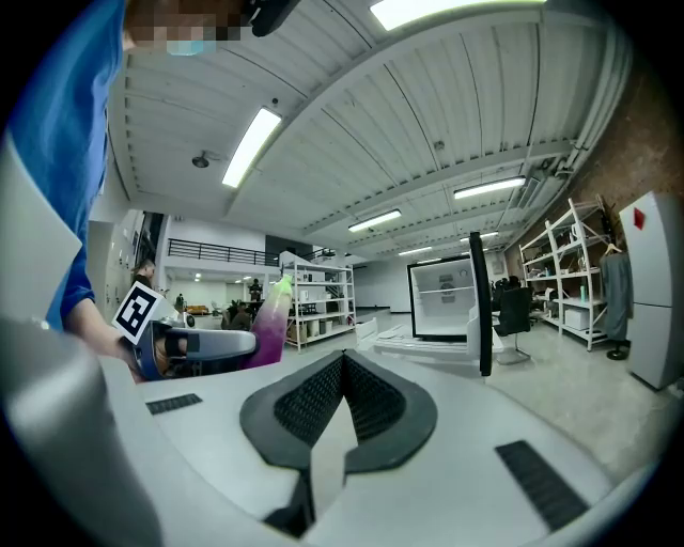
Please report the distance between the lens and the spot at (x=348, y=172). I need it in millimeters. ~2239 millimeters
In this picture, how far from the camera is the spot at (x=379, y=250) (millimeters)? ~5648 millimeters
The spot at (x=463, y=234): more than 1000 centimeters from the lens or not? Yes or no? no
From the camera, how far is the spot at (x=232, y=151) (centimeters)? ~152.9 centimeters
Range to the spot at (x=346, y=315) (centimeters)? ~488.4 centimeters
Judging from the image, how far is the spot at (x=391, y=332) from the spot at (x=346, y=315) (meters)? ~3.829 meters
